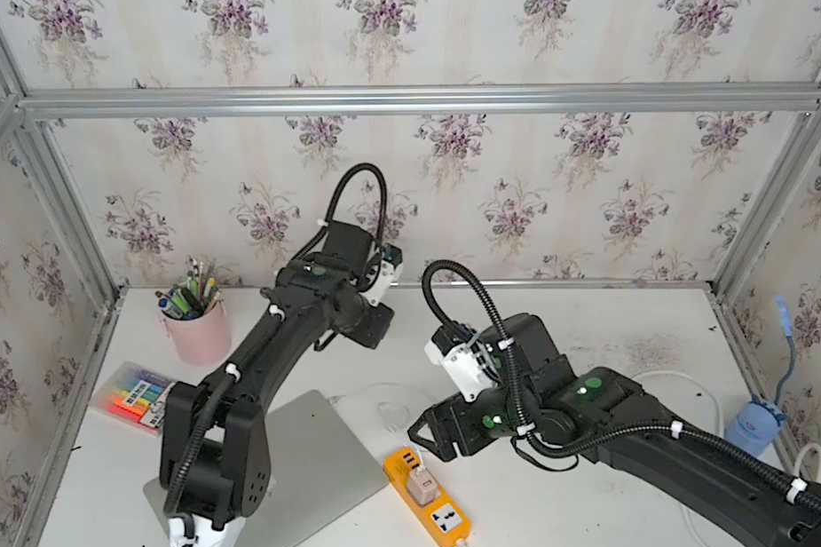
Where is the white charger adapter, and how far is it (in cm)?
(423, 485), 87.6 cm
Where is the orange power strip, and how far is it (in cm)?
(444, 521), 89.3 cm
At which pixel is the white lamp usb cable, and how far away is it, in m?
(643, 373), 1.097 m
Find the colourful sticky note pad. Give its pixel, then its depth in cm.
(129, 392), 104.6 cm
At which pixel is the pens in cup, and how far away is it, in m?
(200, 295), 1.050 m
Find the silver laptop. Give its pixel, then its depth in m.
(311, 444), 1.008 m
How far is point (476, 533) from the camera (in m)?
0.914
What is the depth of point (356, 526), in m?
0.920
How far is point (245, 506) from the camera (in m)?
0.615
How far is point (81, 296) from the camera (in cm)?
117.8
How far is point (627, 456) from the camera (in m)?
0.562
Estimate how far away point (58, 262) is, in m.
1.093
